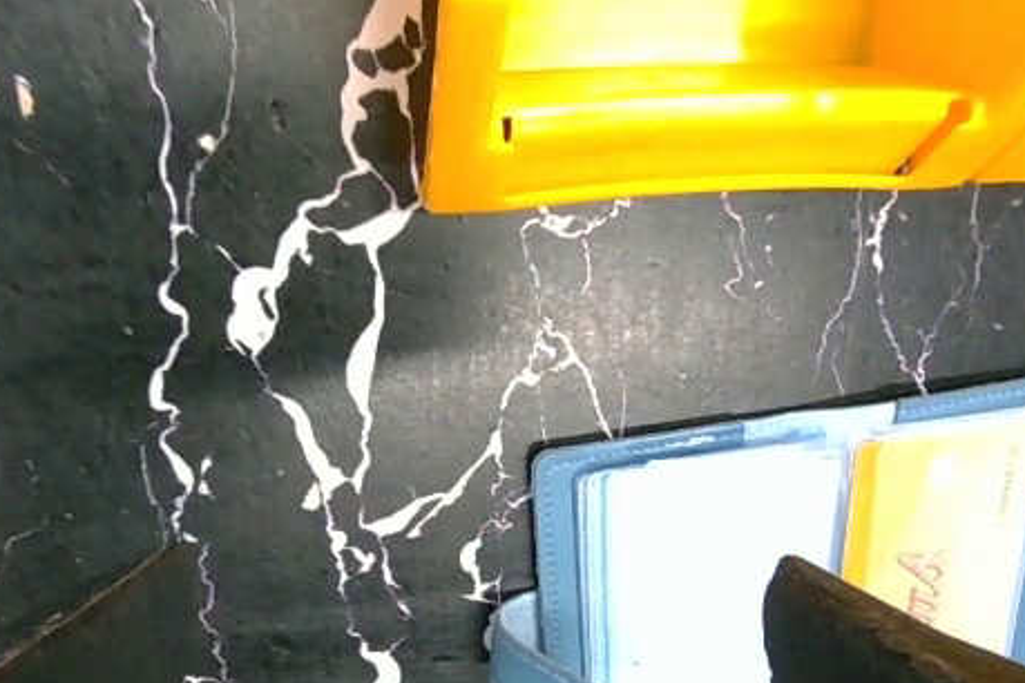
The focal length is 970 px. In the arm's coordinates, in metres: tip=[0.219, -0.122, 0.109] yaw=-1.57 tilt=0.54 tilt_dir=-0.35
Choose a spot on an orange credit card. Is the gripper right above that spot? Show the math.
Orange credit card: at (941, 498)
Going straight down, the gripper lands at: (396, 384)
Offset right in the image: about 0.151 m
Offset up in the image: about -0.039 m
Image right, in the arm's axes = (cos(yaw), sin(yaw)) = (cos(-1.57), sin(-1.57)) = (0.001, -1.000)
Image up, in the arm's axes = (-sin(yaw), cos(yaw)) = (1.000, 0.001)
Move = offset right * image right + offset up * image up = 0.151 * (0.001, -1.000) + (-0.039) * (1.000, 0.001) = (-0.039, -0.151) m
Target = tip + move = (0.219, -0.122) + (-0.039, -0.151) = (0.180, -0.273) m
Distance to move = sqrt((-0.039)^2 + (-0.151)^2) = 0.156 m
Lined up (within 0.02 m)? 0.156 >= 0.02, so no
